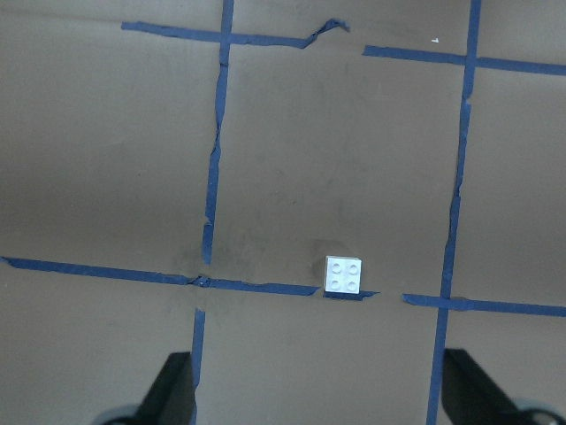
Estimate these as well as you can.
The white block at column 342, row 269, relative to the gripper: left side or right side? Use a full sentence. The white block at column 342, row 269 is positioned to the gripper's right.
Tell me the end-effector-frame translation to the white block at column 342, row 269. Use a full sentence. Using the gripper's own axes, the move from the fingertips to the white block at column 342, row 269 is 4.2 centimetres right, 2.1 centimetres down and 22.5 centimetres forward.
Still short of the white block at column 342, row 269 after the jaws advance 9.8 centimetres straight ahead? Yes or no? yes
